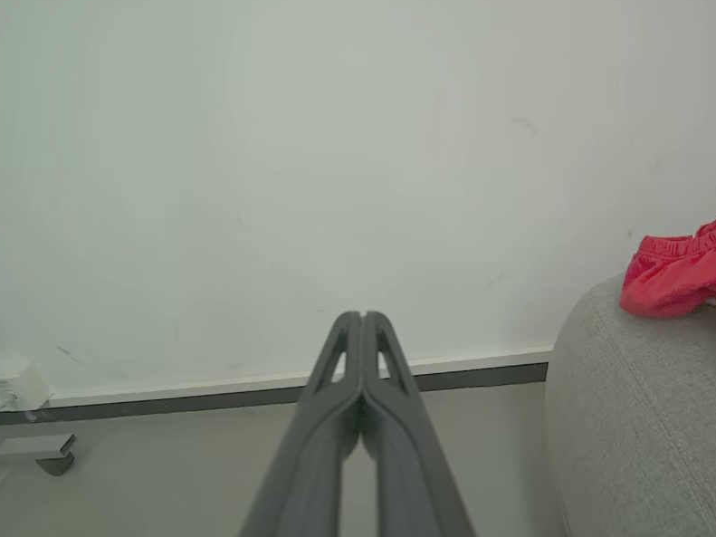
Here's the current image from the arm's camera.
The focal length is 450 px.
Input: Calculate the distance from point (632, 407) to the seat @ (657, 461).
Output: Somewhere around 44 mm.
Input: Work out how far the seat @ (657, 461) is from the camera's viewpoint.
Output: The camera is 253 mm from the seat @ (657, 461).
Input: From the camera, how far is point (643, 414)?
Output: Its depth is about 280 mm.
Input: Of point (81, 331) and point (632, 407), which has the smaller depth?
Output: Closer: point (632, 407)
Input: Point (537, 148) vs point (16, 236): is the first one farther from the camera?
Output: no
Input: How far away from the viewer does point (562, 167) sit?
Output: I'd estimate 582 mm.
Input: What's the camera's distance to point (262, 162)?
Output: 640 mm, roughly.
